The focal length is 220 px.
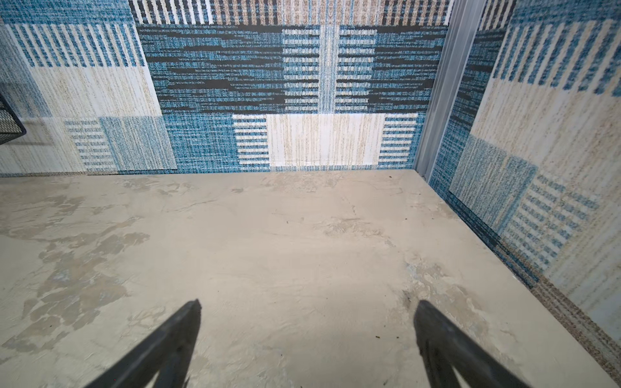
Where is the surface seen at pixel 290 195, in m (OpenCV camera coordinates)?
(-0.031, 0.008, 0.399)

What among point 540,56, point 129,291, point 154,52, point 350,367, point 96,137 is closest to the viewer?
point 350,367

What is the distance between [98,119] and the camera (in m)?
0.447

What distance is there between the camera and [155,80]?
42.1 cm

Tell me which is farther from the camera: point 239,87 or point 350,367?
point 239,87

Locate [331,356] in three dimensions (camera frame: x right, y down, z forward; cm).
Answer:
(2.1, 13.7, 19.3)

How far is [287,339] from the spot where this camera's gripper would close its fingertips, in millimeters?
136

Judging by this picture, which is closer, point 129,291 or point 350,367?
point 350,367

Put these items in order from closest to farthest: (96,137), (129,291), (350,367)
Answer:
1. (350,367)
2. (129,291)
3. (96,137)

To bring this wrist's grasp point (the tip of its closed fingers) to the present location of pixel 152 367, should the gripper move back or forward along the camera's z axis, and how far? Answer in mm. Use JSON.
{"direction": "back", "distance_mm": 28}

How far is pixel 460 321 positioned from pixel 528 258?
169mm

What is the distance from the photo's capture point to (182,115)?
0.452m

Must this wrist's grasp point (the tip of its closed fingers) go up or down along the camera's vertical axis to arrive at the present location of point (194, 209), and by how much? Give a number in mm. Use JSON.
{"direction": "up", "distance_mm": 23}

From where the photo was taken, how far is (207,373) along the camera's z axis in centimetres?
18.1

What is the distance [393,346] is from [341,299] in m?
0.060

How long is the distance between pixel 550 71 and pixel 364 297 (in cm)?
33.8

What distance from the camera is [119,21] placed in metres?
0.375

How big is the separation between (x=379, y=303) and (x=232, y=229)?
0.219 metres

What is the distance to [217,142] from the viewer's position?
1.582 feet

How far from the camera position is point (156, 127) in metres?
0.459

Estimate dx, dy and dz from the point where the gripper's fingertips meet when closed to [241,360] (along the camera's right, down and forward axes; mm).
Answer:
(-56, 87, 95)

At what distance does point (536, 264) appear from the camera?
0.934ft

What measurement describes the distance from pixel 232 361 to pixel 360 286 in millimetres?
143

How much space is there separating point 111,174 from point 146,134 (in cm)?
13.5

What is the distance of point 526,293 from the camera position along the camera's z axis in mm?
243

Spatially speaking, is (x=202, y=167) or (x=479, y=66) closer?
(x=479, y=66)

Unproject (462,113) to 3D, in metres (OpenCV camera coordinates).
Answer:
(0.290, -0.136, 0.407)
